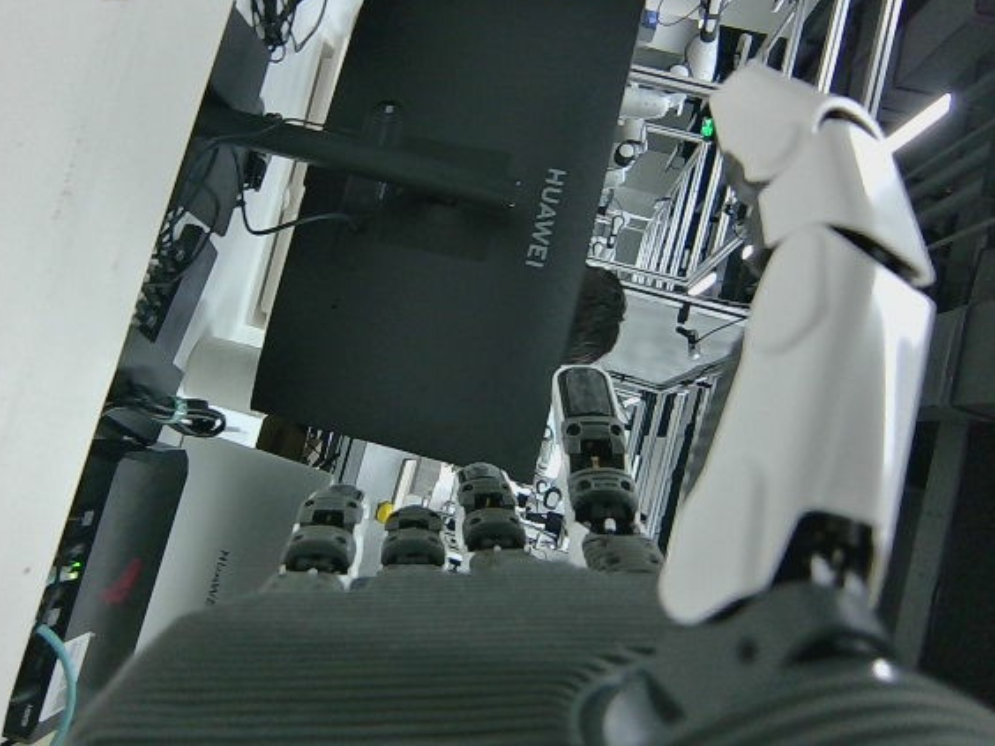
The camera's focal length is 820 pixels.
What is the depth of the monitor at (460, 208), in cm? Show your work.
True size ≈ 30.5 cm
Edges: (309, 170), (588, 241)
Size in pixels = √((588 − 309)² + (241 − 170)²) = 288 px
Distance = focal length × true size / size in pixels = 820 × 30.5 / 288 = 86.8 cm
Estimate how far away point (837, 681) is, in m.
0.080
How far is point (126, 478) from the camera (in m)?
0.730
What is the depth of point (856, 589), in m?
0.088
